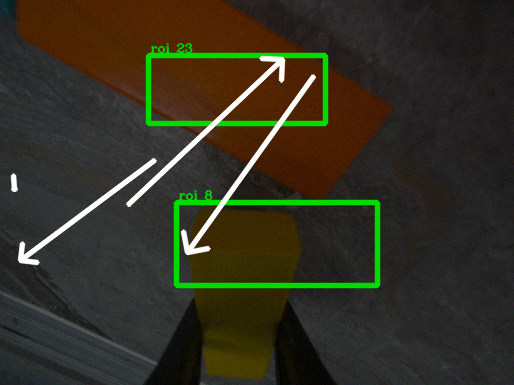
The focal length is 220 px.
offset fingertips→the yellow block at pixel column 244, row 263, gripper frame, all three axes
Right 0.0 inches, up 1.6 inches, back 0.6 inches
